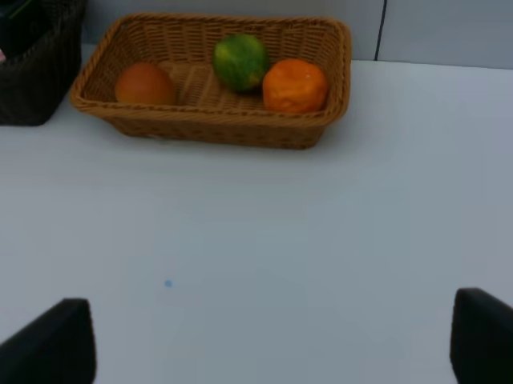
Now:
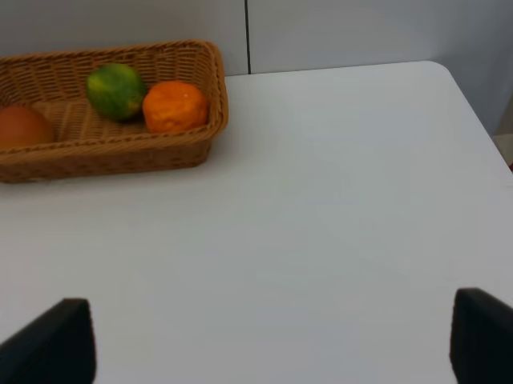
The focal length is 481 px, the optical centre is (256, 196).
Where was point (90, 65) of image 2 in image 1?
[220, 32]
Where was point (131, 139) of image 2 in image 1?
[247, 114]
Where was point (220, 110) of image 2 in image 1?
[341, 98]
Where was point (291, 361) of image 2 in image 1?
[370, 370]
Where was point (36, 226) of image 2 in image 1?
[147, 182]
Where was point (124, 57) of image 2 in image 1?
[253, 28]
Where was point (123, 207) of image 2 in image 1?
[228, 178]
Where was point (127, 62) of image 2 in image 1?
[254, 33]
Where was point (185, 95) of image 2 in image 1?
[307, 76]
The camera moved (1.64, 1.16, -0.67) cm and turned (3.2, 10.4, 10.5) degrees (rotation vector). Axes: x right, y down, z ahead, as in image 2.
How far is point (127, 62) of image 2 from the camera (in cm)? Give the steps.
Match in image 1: (254, 33)
Lens distortion: small
Corrected for the turn = (254, 33) rotated by (-3.2, -10.4, -10.5) degrees = (139, 70)
Shift in x = 139 - 127 = 12 px
Pixels from centre = 139 - 256 = -117 px
Depth = (focal length * move right - pixels from centre * move ahead) / shift = (481 * 1.64 - (-117) * (-0.67)) / 12 = (788.84 - 78.39) / 12 = 710.45 / 12 = 59.2 cm
